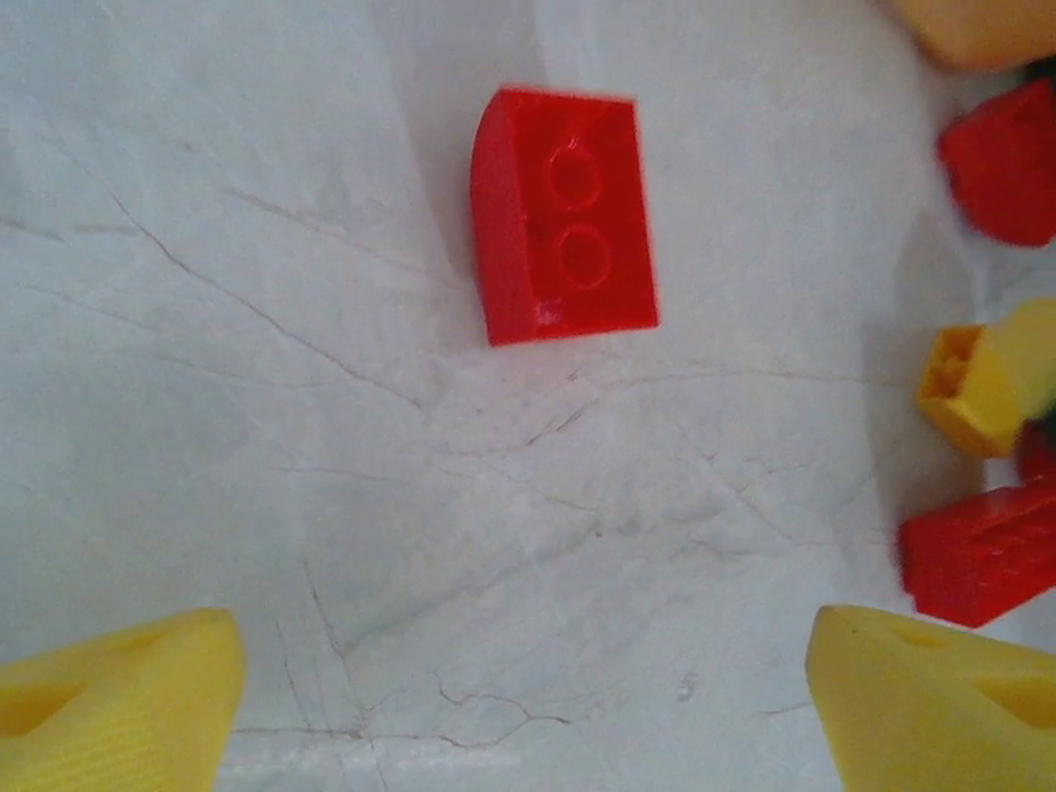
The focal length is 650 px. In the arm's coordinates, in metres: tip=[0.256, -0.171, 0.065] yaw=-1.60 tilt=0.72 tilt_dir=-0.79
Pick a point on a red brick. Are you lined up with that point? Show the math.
Red brick: at (561, 215)
Spot straight below the gripper: (403, 577)
Error right in the picture: about 0.024 m
Error up in the picture: about 0.073 m
Picture right, in the arm's axes = (cos(yaw), sin(yaw)) = (cos(-1.60), sin(-1.60)) = (-0.029, -1.000)
Picture up, in the arm's axes = (-sin(yaw), cos(yaw)) = (1.000, -0.029)
Move = error right * picture right + error up * picture up = 0.024 * (-0.029, -1.000) + 0.073 * (1.000, -0.029) = (0.072, -0.026) m
New position = tip + move = (0.256, -0.171) + (0.072, -0.026) = (0.328, -0.197) m
Length of the move = sqrt(0.072^2 + (-0.026)^2) = 0.077 m
Lined up (within 0.02 m)? 0.077 >= 0.02, so no
